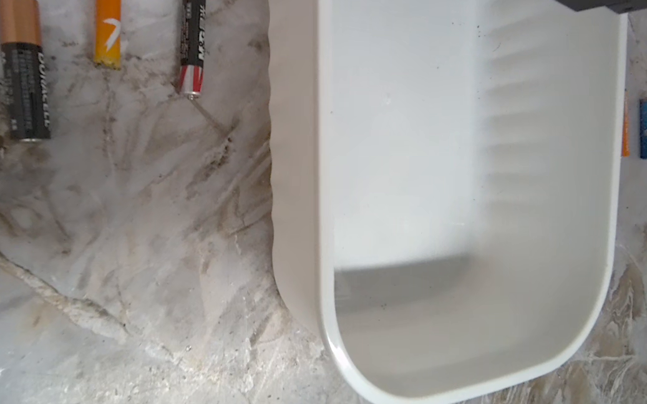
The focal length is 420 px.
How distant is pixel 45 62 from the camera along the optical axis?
148mm

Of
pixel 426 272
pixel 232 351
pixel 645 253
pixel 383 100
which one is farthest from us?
pixel 645 253

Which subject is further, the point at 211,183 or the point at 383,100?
the point at 383,100

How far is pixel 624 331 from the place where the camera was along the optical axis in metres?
0.38

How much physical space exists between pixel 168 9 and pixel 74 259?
0.350 feet

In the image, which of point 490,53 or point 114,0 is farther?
point 490,53

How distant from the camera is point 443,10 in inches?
9.99

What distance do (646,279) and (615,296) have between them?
4.1cm

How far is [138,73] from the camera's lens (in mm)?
167

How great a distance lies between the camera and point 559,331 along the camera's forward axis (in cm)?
23.4

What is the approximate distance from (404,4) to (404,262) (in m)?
0.13

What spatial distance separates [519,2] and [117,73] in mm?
221

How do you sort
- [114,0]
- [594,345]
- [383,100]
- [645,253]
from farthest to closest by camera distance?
[645,253] > [594,345] > [383,100] > [114,0]

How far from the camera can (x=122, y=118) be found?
0.16 m

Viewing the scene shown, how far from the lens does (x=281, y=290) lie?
0.19m

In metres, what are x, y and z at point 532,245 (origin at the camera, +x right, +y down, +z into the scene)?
(0.113, 0.024, 0.264)

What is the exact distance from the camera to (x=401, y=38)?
238 millimetres

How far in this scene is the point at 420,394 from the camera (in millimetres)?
173

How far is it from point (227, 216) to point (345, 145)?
0.07 meters

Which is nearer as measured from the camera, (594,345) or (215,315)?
(215,315)

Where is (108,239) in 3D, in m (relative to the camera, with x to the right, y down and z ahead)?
(-0.090, 0.015, 0.163)

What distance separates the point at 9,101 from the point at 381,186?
17.7 centimetres

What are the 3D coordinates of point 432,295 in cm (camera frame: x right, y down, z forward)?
(6.0, 5.1, 25.9)
